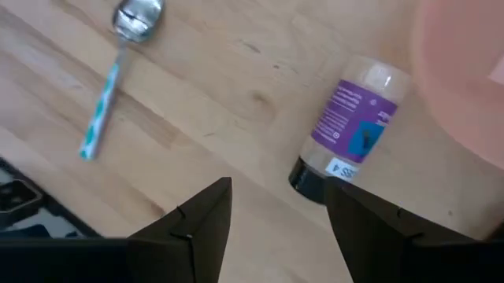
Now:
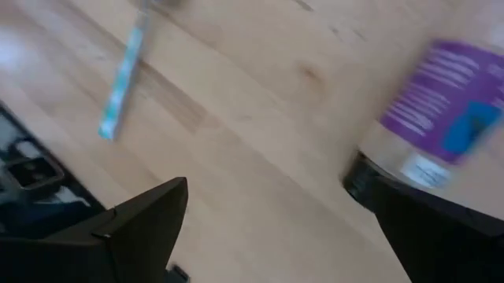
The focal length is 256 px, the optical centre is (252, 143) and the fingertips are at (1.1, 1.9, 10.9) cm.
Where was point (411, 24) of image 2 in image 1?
[328, 64]
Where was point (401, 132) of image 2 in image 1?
[323, 143]
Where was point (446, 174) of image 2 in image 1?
[355, 169]
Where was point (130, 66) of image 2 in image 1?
[109, 95]
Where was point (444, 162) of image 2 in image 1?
[352, 162]
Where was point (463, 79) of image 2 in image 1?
[355, 106]
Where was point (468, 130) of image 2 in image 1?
[362, 140]
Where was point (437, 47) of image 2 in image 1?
[341, 85]
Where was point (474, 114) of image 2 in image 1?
[364, 129]
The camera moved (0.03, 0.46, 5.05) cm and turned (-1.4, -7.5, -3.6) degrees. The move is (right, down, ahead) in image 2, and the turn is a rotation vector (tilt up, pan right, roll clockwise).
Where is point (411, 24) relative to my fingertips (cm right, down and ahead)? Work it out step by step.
Match in image 1: (328, 64)
Lens distortion: small
With the camera's turn undone = (328, 64) rotated by (1.4, 7.5, 3.6) degrees = (372, 59)
Parallax in x = 372 - 411 = -39 px
Pixels from centre = 372 - 252 = 120 px
Depth = (focal length * move right - pixels from centre * move ahead) / parallax = (256 * 0.03 - 120 * 5.05) / (-39) = (7.68 - 606) / (-39) = -598.32 / (-39) = 15.3 cm
Right of the camera ~ 9.6 cm
Down from the camera ~ -7.3 cm
Offset = (right, down, depth) - fingertips = (9.6, -7.3, 15.3) - (1.1, 1.9, 10.9) = (8.5, -9.2, 4.4) cm
Would closing now pinch that exact spot? no
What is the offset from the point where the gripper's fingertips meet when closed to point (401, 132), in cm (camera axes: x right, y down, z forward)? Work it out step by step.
Match in image 1: (323, 143)
Lens distortion: small
With the camera's turn undone = (323, 143) rotated by (1.4, 7.5, 3.6) degrees = (361, 142)
Parallax in x = 361 - 401 = -40 px
Pixels from centre = 361 - 252 = 109 px
Depth = (focal length * move right - pixels from centre * move ahead) / parallax = (256 * 0.03 - 109 * 5.05) / (-40) = (7.68 - 550.45) / (-40) = -542.77 / (-40) = 13.6 cm
Right of the camera = (x - centre x) * depth / focal length = (401 - 252) * 13.6 / 256 = 7.9 cm
Down from the camera = (y - centre y) * depth / focal length = (132 - 143) * 13.6 / 256 = -0.6 cm
Offset = (right, down, depth) - fingertips = (7.9, -0.6, 13.6) - (1.1, 1.9, 10.9) = (6.8, -2.5, 2.7) cm
Would closing now pinch that exact spot? no
